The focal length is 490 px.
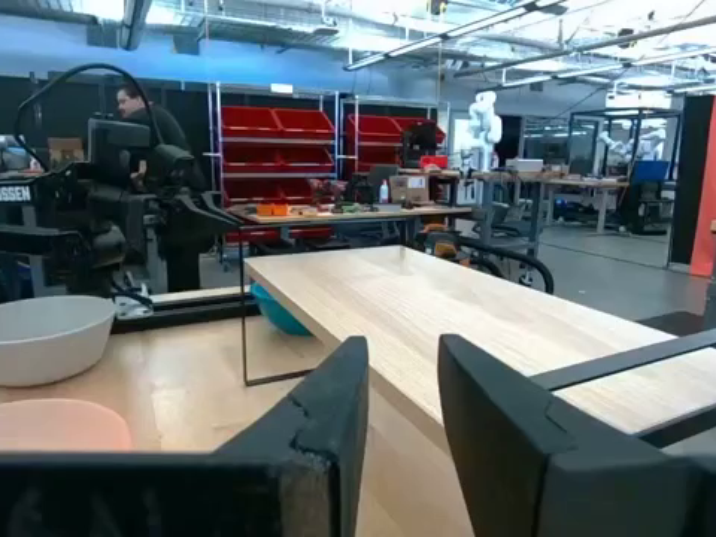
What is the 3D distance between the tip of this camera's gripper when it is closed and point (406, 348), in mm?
169

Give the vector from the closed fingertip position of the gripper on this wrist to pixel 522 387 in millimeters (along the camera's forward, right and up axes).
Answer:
(-32, 17, 0)

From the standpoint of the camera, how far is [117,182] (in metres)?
0.624

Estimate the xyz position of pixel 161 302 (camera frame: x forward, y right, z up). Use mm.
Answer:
(779, -319, -55)

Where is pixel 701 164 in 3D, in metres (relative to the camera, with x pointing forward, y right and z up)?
(4.357, 3.107, 0.938)

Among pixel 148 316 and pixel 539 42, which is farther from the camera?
pixel 539 42

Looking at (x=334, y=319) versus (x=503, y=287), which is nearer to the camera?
(x=334, y=319)

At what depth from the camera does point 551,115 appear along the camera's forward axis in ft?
19.736

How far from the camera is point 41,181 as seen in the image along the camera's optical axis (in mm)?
610

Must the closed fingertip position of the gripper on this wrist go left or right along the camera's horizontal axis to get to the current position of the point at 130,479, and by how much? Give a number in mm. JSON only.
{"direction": "left", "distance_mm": 26}

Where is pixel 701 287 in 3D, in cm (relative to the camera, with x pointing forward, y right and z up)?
(409.2, 292.3, -15.8)

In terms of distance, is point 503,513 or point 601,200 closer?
point 503,513

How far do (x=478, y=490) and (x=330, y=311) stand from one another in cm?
26.5

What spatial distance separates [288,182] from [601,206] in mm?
4122

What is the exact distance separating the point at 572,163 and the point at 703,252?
206.6 centimetres

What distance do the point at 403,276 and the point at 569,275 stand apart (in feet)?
14.571

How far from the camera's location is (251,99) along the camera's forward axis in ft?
15.839

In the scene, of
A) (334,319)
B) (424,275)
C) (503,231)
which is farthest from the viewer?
(503,231)

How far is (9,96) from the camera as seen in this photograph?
154.02 inches

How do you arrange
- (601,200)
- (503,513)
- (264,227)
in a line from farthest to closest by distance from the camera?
(601,200) → (264,227) → (503,513)

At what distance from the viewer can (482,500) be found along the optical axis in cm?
7.9

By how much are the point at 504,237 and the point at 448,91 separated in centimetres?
251.7

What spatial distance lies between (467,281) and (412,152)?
183.84 inches

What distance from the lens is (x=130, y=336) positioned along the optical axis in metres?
0.684

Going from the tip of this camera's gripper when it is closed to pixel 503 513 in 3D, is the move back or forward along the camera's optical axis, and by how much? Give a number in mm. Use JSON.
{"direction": "back", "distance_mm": 38}

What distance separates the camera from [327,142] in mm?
4739

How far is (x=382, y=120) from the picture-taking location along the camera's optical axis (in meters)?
5.187
